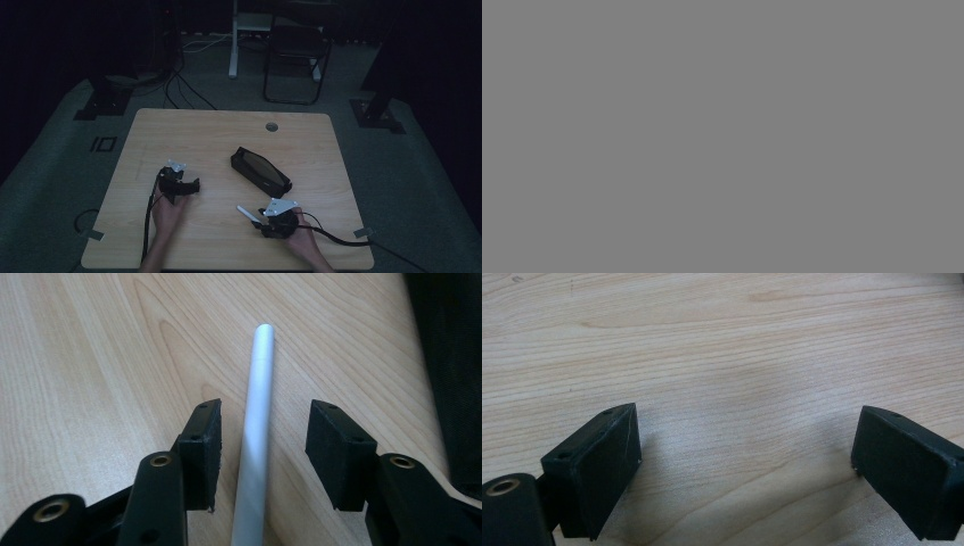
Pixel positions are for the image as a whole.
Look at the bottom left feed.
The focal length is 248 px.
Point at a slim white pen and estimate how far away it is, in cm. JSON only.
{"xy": [256, 427], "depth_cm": 11.9}
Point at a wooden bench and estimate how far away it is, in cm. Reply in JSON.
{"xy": [85, 358], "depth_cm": 14.7}
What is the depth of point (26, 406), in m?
0.132
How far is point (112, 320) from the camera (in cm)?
16.2
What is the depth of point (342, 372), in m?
0.146
